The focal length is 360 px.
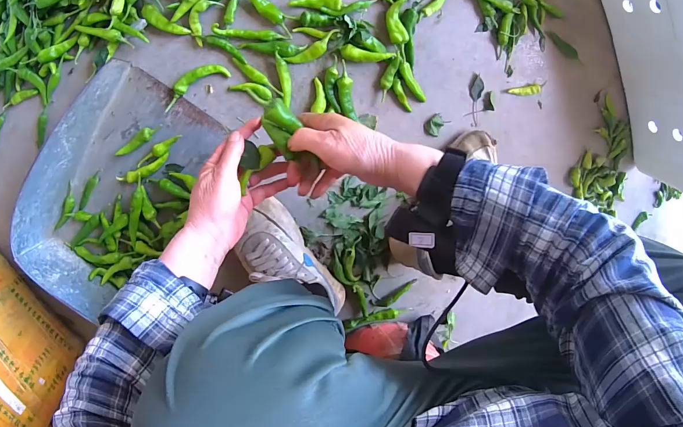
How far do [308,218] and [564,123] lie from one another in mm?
514

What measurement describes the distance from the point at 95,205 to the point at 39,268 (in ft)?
0.444

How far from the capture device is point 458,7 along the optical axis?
0.463 meters

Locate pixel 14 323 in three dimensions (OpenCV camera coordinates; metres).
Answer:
(-0.555, 0.172, 0.393)

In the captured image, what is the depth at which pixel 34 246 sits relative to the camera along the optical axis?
391 millimetres

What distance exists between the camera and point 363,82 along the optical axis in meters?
0.482

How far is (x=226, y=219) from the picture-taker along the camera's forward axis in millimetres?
337

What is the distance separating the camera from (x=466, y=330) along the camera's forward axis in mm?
679

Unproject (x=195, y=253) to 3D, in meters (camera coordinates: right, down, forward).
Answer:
(-0.134, 0.036, 0.309)

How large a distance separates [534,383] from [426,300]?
368 millimetres

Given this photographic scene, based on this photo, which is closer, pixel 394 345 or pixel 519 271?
pixel 519 271

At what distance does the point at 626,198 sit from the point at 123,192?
1060 mm

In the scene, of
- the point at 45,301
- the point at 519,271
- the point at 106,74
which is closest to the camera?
the point at 519,271

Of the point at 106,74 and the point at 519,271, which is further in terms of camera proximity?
the point at 106,74

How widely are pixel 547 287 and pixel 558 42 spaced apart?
493 mm

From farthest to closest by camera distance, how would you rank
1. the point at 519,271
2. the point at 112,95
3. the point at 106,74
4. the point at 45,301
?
the point at 45,301 → the point at 112,95 → the point at 106,74 → the point at 519,271

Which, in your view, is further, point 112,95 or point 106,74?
point 112,95

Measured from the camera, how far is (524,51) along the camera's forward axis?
19.97 inches

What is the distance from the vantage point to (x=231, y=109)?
45.8 centimetres

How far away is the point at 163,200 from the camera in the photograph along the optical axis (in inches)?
18.68

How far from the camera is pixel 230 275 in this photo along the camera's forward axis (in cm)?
52.0

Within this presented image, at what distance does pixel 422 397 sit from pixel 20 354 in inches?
24.01

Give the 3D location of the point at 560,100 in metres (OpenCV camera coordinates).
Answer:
(0.408, -0.220, 0.552)
